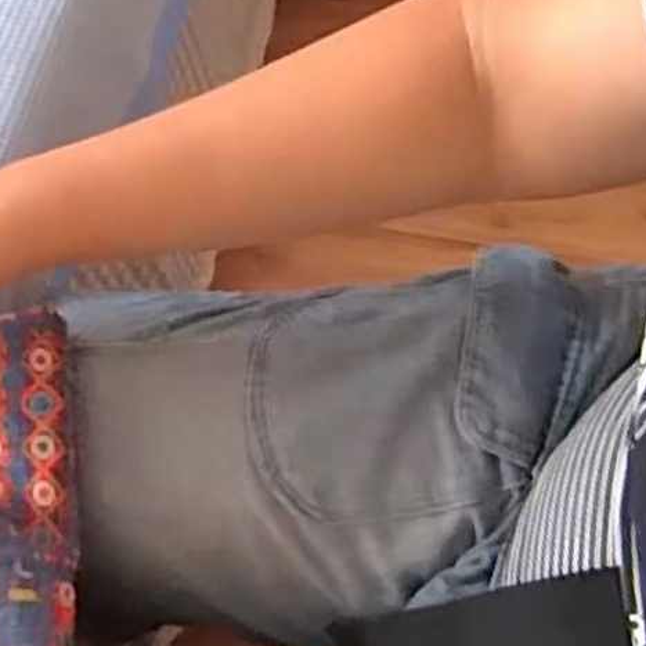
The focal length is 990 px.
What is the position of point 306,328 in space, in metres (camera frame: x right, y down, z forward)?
(-0.008, 0.002, 0.472)

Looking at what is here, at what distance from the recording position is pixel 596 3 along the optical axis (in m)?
0.36

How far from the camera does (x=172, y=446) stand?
45.0cm

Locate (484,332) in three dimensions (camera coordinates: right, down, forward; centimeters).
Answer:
(7.3, 0.3, 45.1)

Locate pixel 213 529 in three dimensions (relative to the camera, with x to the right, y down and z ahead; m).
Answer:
(-0.048, 0.089, 0.452)

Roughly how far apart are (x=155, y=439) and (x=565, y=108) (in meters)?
0.23

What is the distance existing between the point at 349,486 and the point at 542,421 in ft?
0.30

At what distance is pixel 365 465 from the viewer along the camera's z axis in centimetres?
44.6

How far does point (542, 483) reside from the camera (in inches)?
17.24

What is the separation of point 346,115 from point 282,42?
906 millimetres

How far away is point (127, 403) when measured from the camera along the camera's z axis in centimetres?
44.9

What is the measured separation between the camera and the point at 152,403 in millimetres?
451

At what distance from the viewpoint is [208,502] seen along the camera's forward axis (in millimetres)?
451

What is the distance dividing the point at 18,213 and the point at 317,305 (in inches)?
6.23

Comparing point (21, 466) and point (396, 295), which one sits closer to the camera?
point (21, 466)

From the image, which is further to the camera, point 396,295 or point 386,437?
point 396,295

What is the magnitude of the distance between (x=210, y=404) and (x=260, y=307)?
0.06m

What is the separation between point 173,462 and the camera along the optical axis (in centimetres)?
44.9

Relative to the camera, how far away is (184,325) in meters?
0.47

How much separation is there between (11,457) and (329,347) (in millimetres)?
146
